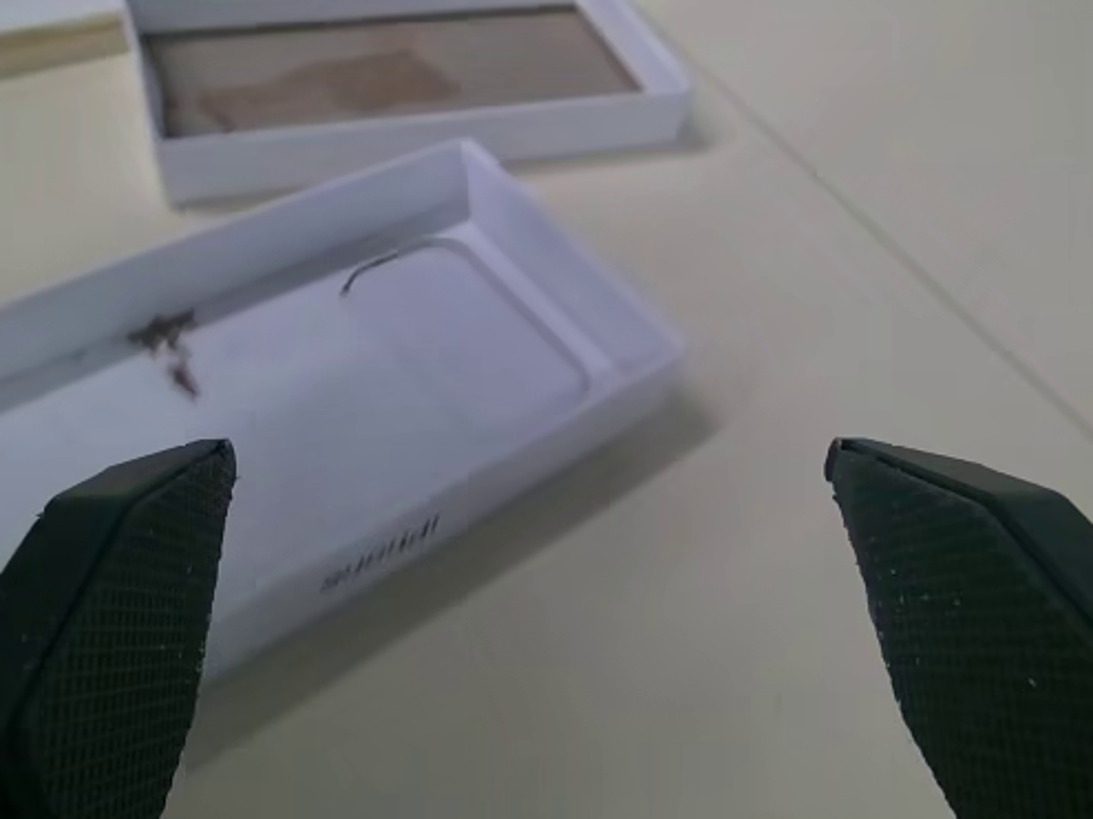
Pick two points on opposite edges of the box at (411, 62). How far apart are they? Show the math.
Real span: about 18.6 cm
Edge pixels: (143, 96), (654, 33)
Span in pixels = sqrt((654 - 143)^2 + (96 - 33)^2) = 515 px
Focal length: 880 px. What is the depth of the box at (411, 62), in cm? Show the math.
Depth = focal length * real span / span in pixels = 880 * 18.6 / 515 = 31.8 cm
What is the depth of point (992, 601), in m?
0.072
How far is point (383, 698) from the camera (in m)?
0.175
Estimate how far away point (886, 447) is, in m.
0.095
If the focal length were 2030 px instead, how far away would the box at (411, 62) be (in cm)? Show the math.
Depth = focal length * real span / span in pixels = 2030 * 18.6 / 515 = 73.3 cm
